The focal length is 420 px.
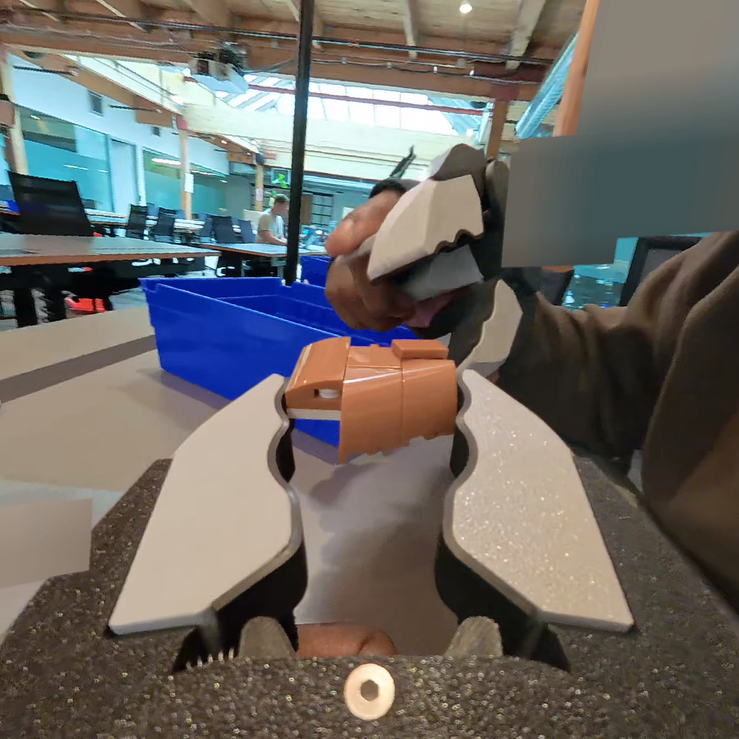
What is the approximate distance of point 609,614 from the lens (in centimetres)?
5.8

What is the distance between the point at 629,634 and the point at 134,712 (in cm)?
6.5

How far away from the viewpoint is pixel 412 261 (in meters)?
0.153

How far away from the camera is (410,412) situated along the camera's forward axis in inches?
4.40

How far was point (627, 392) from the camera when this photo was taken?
36.2cm

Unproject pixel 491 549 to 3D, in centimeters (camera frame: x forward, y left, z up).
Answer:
(6.8, -2.1, -3.1)

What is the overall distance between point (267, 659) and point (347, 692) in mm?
11

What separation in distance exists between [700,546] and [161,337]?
20.63 inches

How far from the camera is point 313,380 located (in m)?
0.114

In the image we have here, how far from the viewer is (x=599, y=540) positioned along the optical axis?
0.228ft

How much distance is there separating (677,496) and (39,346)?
674mm

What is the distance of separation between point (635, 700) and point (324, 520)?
23.8cm

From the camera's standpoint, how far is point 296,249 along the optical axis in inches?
65.97

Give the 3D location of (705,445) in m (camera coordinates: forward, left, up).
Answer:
(0.280, -0.230, -0.053)

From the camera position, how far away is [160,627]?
5.8cm

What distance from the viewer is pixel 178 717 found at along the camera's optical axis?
44mm

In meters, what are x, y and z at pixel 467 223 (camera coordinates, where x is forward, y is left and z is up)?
(0.190, -0.043, 0.063)

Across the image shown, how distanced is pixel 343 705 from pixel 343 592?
188 mm
